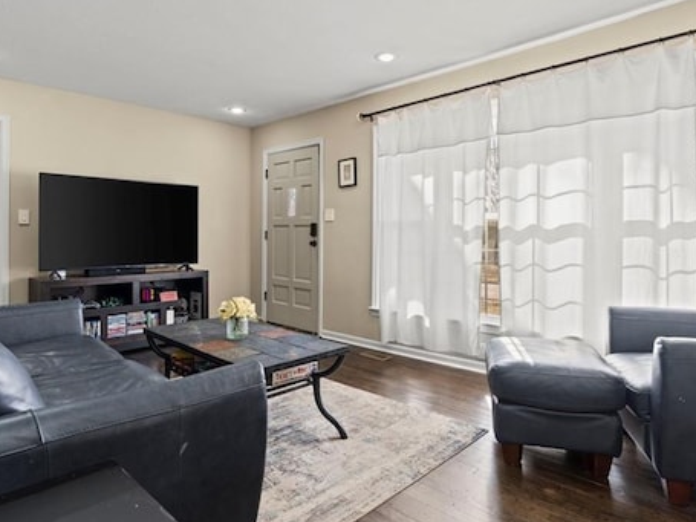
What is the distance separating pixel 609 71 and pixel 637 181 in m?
0.72

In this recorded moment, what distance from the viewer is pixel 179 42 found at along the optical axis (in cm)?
301

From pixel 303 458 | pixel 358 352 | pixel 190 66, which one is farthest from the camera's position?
pixel 358 352

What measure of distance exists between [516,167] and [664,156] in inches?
33.9

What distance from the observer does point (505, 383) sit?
6.82 feet

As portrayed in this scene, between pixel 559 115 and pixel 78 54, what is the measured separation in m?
3.43

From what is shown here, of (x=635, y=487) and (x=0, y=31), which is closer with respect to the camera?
(x=635, y=487)

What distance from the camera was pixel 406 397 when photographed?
9.79 ft

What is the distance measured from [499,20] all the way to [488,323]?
2.09 meters

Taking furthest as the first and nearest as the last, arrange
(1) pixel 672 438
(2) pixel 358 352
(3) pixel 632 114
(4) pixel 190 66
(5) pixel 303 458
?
(2) pixel 358 352, (4) pixel 190 66, (3) pixel 632 114, (5) pixel 303 458, (1) pixel 672 438

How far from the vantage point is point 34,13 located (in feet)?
8.38

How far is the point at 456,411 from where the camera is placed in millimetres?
2762

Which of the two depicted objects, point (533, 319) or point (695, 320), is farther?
point (533, 319)

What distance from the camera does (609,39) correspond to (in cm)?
286

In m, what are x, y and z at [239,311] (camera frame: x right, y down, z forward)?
(-0.62, 0.28, 2.54)

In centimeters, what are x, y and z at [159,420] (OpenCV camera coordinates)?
(-50, 42, 120)

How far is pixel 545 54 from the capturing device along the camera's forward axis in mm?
3115

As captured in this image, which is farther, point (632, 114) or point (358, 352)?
point (358, 352)

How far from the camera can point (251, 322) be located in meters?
2.98

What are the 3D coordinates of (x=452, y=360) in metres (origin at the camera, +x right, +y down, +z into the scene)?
(0.83, 0.79, 3.71)

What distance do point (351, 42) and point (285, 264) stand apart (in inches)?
105

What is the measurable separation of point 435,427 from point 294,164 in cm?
331

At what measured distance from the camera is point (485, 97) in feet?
11.1
